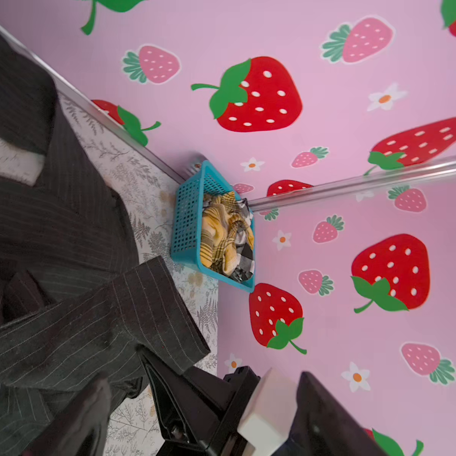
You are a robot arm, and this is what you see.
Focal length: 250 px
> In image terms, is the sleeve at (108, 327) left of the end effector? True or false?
True
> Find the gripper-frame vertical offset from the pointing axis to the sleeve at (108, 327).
6.6 cm down
